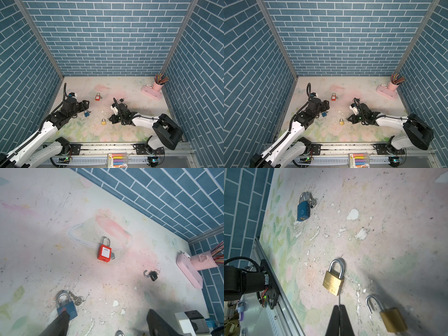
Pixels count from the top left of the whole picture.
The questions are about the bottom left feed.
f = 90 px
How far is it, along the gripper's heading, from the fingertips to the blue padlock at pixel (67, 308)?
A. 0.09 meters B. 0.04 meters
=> A
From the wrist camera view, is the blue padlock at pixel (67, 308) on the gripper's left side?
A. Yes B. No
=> A
